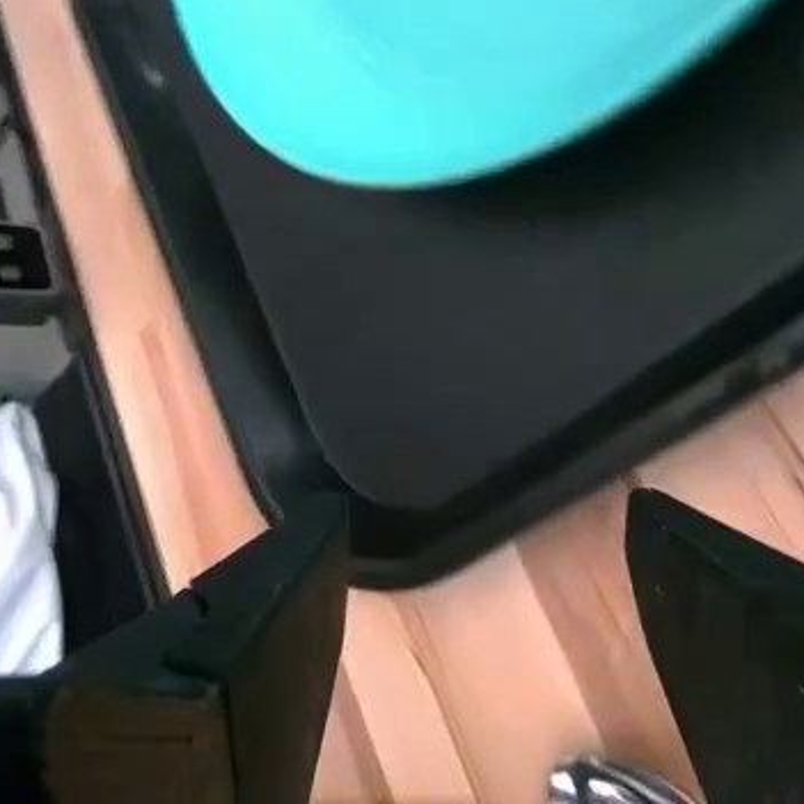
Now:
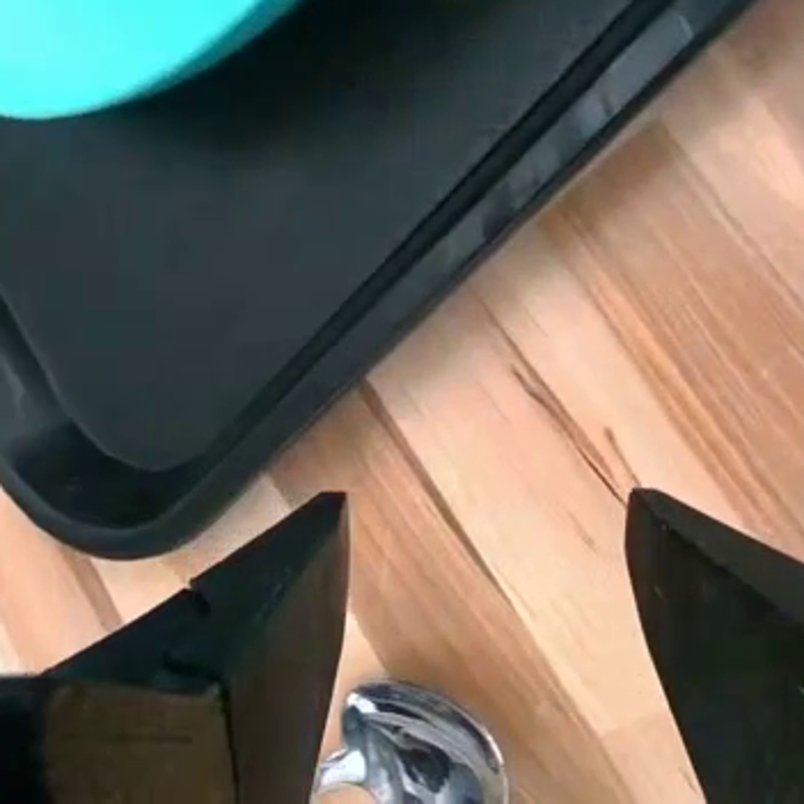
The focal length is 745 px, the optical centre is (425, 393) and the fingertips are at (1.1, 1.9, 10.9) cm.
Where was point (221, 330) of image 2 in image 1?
[481, 398]
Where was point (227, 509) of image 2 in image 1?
[465, 570]
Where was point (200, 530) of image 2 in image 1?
[432, 582]
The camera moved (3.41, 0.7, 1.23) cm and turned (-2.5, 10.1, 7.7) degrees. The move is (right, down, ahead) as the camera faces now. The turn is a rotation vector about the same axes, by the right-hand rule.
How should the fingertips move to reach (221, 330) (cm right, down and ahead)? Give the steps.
Same point in image 1: (481, 398)
Lens distortion: small
Corrected for the turn = (481, 398) rotated by (2.5, -10.1, -7.7) degrees = (348, 367)
Parallax in x = 348 - 221 = 127 px
Pixels from centre = 348 - 425 = -77 px
Depth = (focal length * move right - pixels from centre * move ahead) / parallax = (745 * 3.41 - (-77) * 1.23) / 127 = (2540.45 - (-94.71)) / 127 = 2635.16 / 127 = 20.7 cm
Right of the camera = (x - centre x) * depth / focal length = (221 - 425) * 20.7 / 745 = -5.7 cm
Down from the camera = (y - centre y) * depth / focal length = (330 - 393) * 20.7 / 745 = -1.8 cm
From the fingertips = (right, down, depth) - fingertips = (-5.7, -1.8, 20.7) - (1.1, 1.9, 10.9) = (-6.8, -3.7, 9.8) cm
Would closing now pinch that exact spot? no
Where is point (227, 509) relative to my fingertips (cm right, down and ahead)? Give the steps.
Same point in image 1: (465, 570)
Lens distortion: small
Corrected for the turn = (465, 570) rotated by (2.5, -10.1, -7.7) degrees = (355, 538)
Parallax in x = 355 - 227 = 128 px
Pixels from centre = 355 - 425 = -70 px
Depth = (focal length * move right - pixels from centre * move ahead) / parallax = (745 * 3.41 - (-70) * 1.23) / 128 = (2540.45 - (-86.1)) / 128 = 2626.55 / 128 = 20.5 cm
Right of the camera = (x - centre x) * depth / focal length = (227 - 425) * 20.5 / 745 = -5.4 cm
Down from the camera = (y - centre y) * depth / focal length = (509 - 393) * 20.5 / 745 = 3.2 cm
From the fingertips = (right, down, depth) - fingertips = (-5.4, 3.2, 20.5) - (1.1, 1.9, 10.9) = (-6.5, 1.3, 9.6) cm
Would closing now pinch that exact spot? no
